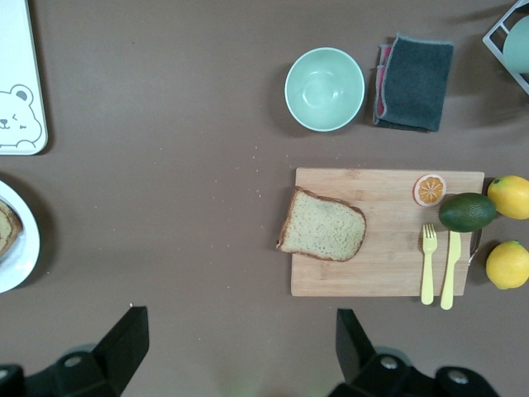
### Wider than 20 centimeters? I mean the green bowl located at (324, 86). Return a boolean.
False

